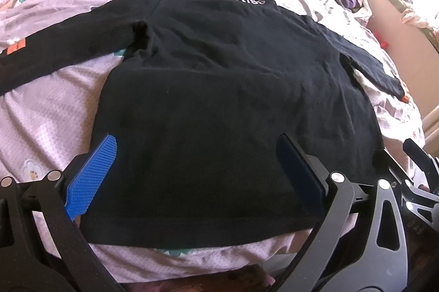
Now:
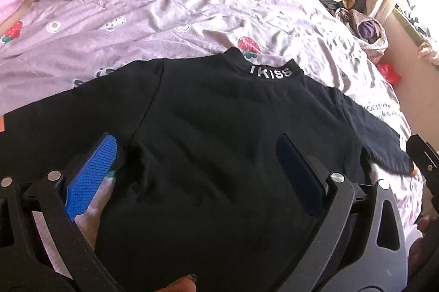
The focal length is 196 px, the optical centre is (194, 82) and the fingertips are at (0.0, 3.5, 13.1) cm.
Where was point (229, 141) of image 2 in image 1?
[215, 33]
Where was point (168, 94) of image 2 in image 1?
[166, 6]
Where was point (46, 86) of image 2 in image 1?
[66, 13]
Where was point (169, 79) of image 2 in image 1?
out of view
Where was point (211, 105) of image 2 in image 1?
[199, 12]
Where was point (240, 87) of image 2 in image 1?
[221, 4]
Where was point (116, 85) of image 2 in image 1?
[126, 3]
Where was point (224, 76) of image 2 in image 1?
out of view
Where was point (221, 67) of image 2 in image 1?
out of view
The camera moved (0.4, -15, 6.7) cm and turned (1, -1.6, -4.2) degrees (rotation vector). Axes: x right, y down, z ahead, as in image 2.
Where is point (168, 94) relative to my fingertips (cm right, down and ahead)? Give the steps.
Match in image 1: (166, 6)
Lens distortion: too large to triangulate
Estimated depth ~ 26.6 cm
Right of the camera ~ -3.5 cm
Down from the camera ~ 1.8 cm
Offset = (right, down, depth) - fingertips = (-3.5, 1.8, 26.6) - (0.0, 3.5, 13.1) = (-3.5, -1.7, 13.5) cm
Between the fingers? no
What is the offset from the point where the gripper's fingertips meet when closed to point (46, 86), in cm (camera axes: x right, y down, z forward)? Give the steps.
Match in image 1: (66, 13)
Lens distortion: too large to triangulate
Estimated depth ~ 24.5 cm
Right of the camera ~ -23.4 cm
Down from the camera ~ 0.6 cm
Offset = (right, down, depth) - fingertips = (-23.4, 0.6, 24.5) - (0.0, 3.5, 13.1) = (-23.4, -2.9, 11.4) cm
Between the fingers? no
